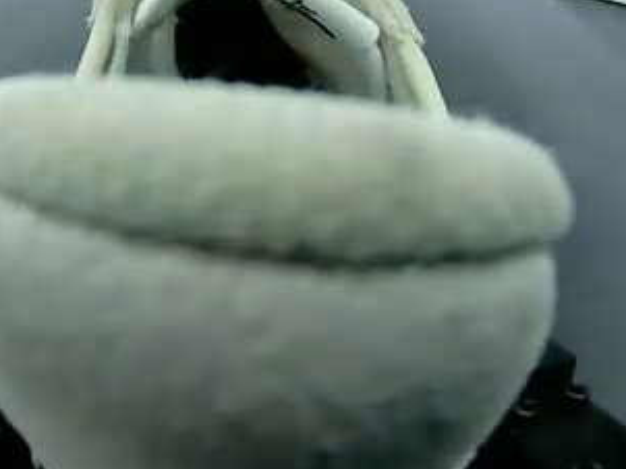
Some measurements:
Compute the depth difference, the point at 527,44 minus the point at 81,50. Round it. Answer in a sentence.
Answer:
The point at 527,44 sits 4cm further back.
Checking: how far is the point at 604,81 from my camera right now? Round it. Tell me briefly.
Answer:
Roughly 25cm from the viewpoint.
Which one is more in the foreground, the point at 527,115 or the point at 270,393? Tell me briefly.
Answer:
The point at 270,393, I think.
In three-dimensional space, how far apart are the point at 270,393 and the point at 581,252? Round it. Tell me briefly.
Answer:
Close to 17cm.
